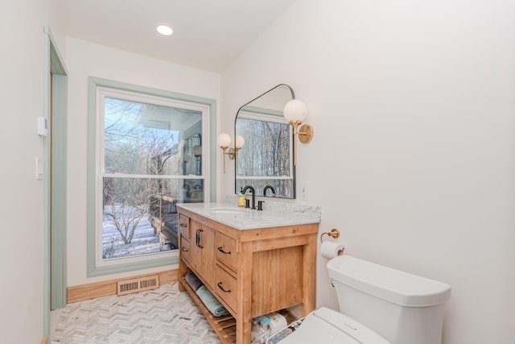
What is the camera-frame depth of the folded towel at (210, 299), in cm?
193.5
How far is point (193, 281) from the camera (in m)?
2.346
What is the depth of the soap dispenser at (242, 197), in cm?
240.8
